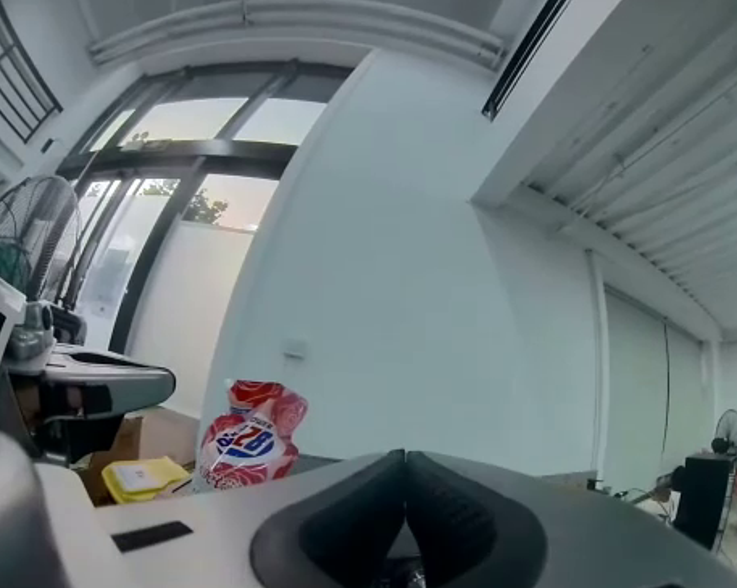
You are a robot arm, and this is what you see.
The picture puts the pouch located at <252, 438> at a depth of 1.2 feet.
In camera coordinates, point <566, 189> has a depth of 4.7 feet.
The z-distance from the camera to point <615, 442> is 4.0 feet.
The 3D distance between the pouch located at <252, 438> and point <494, 174> comes to 5.5 feet.
The camera sees point <291, 303> at a depth of 3.9 feet.
The camera is separated from point <541, 327> by 4.2 feet.
Point <494, 174> sits 4.3 feet from the camera.
As the crow flies, point <541, 327> to point <291, 303> is 4.8 feet.
